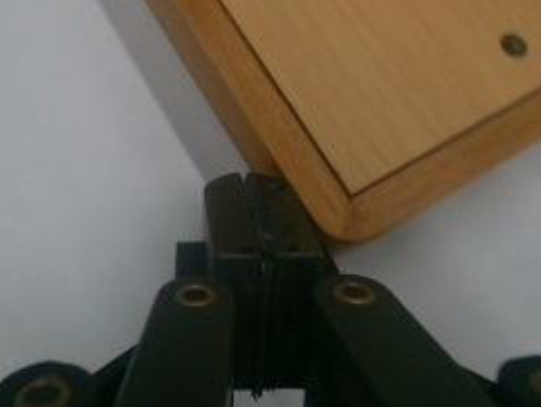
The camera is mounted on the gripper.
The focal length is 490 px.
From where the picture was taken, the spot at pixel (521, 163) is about 140 mm away.
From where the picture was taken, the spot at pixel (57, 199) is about 118 mm away.
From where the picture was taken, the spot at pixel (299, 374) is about 82 mm away.
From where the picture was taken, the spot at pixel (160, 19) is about 132 mm away.
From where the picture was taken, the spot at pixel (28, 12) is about 127 mm away.
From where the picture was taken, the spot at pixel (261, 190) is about 97 mm away.
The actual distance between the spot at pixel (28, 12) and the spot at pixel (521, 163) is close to 142 mm.
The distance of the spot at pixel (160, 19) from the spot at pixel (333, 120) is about 56 mm.
